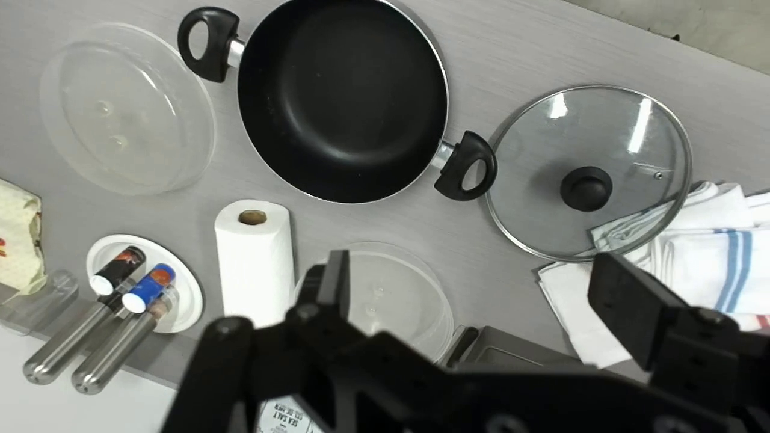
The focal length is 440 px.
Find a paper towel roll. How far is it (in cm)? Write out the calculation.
Position in the image: (255, 270)
Endpoints: (219, 266), (294, 259)
Apparent size = sqrt((294 - 219)**2 + (266 - 259)**2) = 75 px
True size ~ 11.6 cm
Distance = focal length * true size / apparent size = 440 * 11.6 / 75 = 68.1 cm
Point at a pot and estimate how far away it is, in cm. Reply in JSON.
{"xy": [346, 103], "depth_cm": 59.2}
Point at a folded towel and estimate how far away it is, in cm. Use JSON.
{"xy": [692, 270], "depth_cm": 59.0}
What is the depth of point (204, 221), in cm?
75.6
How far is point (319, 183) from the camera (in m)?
0.59
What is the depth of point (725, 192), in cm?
55.2
